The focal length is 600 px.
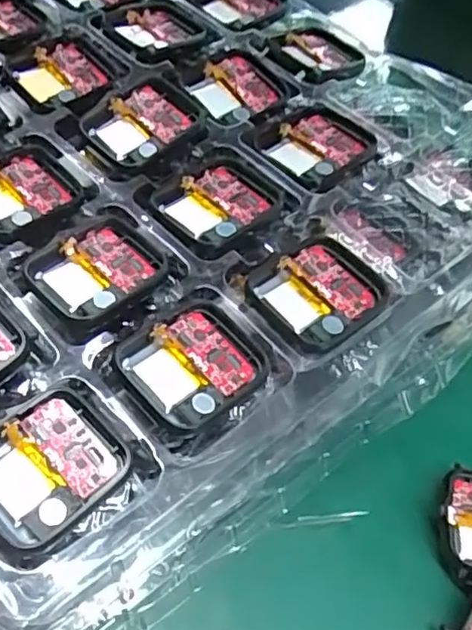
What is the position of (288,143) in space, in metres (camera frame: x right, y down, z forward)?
(0.018, -0.068, 0.272)

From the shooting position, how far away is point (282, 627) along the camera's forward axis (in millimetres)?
218

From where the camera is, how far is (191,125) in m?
0.253

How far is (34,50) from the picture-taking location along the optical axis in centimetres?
27.1

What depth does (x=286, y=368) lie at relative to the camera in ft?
0.647

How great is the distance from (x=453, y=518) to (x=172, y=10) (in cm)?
27.0

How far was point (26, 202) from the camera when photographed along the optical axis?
8.81 inches

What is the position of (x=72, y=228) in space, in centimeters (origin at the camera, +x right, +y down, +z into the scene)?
(-6.1, -3.0, 21.5)

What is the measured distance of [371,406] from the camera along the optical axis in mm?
255

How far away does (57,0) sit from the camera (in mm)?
310

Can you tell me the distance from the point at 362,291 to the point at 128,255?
8.3cm

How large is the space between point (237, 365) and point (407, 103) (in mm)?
178

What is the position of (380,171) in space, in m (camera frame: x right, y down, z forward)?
(0.056, -0.056, 0.277)

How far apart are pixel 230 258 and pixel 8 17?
178 mm

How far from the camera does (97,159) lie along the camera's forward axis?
0.811 ft

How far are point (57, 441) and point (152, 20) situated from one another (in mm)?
233

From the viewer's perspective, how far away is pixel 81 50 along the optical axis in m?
0.281
